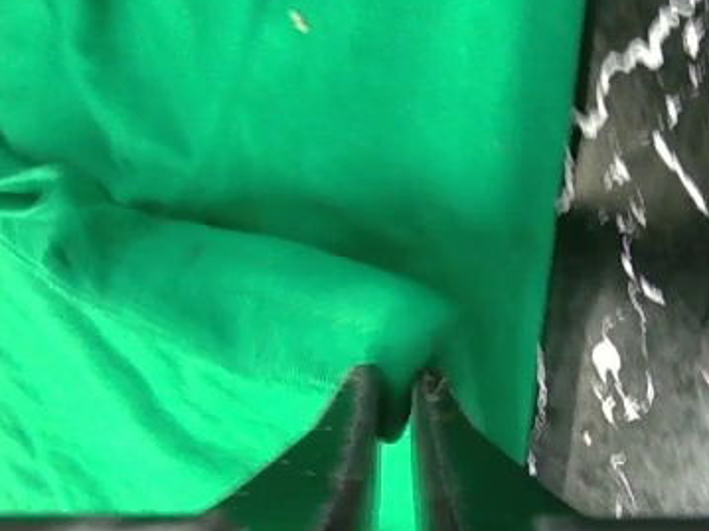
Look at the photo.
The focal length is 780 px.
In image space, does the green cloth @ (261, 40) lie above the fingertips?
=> Yes.
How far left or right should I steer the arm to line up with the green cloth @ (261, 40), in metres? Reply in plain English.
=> The side-to-side move that centers the gripper on the green cloth @ (261, 40) is 0.031 metres left.
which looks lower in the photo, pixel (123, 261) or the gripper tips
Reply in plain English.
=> In the photo, the gripper tips appear lower than pixel (123, 261).
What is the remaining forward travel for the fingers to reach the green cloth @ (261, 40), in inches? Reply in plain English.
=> The remaining forward travel before the fingers are even with the green cloth @ (261, 40) is 3.0 inches.
